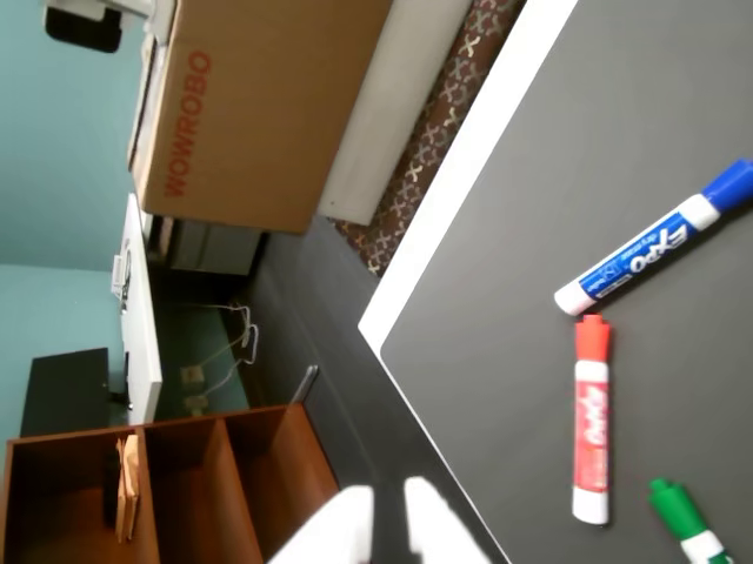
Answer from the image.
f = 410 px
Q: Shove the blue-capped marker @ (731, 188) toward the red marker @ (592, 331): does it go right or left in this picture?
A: Left.
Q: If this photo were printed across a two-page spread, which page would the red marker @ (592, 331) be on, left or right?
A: Right.
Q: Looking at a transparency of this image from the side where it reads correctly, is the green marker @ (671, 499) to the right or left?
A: Right.
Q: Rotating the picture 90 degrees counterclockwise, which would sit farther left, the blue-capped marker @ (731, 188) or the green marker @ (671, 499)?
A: The blue-capped marker.
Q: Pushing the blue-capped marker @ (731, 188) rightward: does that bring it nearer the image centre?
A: No.
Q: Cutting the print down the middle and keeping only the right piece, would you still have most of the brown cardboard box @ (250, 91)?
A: No.
